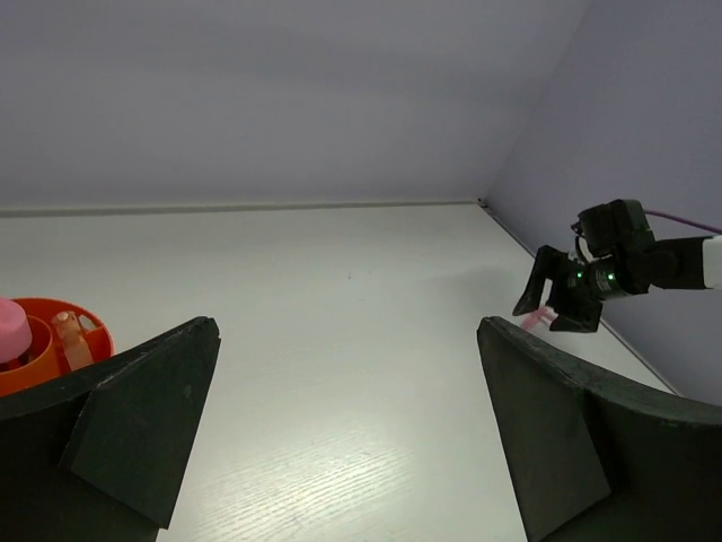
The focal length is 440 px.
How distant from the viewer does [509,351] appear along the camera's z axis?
0.402 feet

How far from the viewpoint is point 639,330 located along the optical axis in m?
0.837

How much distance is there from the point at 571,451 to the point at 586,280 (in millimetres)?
575

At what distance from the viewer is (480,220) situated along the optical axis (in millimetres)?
1008

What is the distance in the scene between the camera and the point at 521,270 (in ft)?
2.944

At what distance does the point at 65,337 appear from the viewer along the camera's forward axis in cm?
36.5

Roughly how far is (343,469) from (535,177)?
799 millimetres

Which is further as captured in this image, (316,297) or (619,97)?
(619,97)

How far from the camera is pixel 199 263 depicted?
63.7cm

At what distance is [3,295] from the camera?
1.652 ft

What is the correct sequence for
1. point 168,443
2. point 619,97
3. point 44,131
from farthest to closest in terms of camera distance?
point 619,97 > point 44,131 > point 168,443

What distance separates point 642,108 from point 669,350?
0.441 meters

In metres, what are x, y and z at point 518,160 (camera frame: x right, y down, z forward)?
(0.364, -0.275, 1.038)

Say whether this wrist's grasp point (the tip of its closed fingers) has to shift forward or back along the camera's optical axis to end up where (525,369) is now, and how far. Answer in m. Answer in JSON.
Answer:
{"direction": "back", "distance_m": 0.039}

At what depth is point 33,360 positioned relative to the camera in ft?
1.114

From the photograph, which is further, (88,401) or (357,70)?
(357,70)

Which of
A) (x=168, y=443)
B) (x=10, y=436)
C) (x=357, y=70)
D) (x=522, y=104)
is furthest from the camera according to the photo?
(x=522, y=104)

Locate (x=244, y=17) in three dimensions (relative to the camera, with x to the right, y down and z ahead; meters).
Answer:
(-0.166, -0.359, 0.605)

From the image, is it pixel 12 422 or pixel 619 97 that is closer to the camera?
pixel 12 422

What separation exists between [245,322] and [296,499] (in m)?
0.236

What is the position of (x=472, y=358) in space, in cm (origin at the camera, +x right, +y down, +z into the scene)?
(15.9, 11.9, 64.8)

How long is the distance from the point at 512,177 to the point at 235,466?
0.894 metres

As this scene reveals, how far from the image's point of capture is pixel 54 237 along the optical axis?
0.591 metres

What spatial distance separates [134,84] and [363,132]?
386mm

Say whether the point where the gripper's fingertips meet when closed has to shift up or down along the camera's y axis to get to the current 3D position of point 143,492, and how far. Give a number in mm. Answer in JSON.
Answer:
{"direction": "down", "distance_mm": 34}

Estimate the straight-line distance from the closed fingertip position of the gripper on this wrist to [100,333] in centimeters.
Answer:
34.6

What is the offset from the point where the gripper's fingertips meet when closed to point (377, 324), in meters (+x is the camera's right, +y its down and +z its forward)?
(0.025, 0.054, 0.505)
